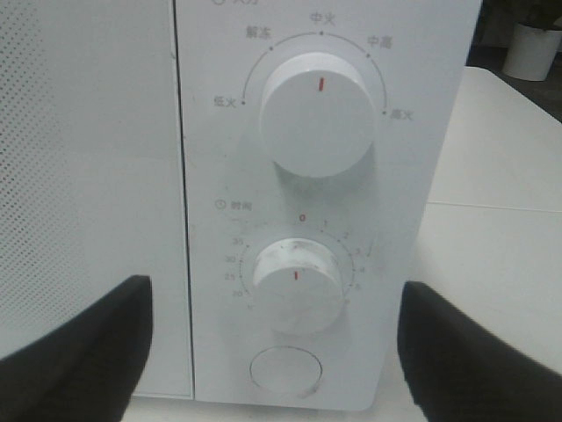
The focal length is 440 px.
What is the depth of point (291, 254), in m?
0.170
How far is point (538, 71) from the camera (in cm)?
304.6
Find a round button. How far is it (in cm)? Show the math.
Pixel: (284, 369)
Opposite edges: (249, 370), (321, 370)
Size in the image = 321 − 249 = 72 px
Real size ≈ 3.5 cm
Distance = focal length × real size ÷ size in the image = 440 × 3.5 ÷ 72 = 21.4 cm
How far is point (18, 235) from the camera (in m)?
0.183
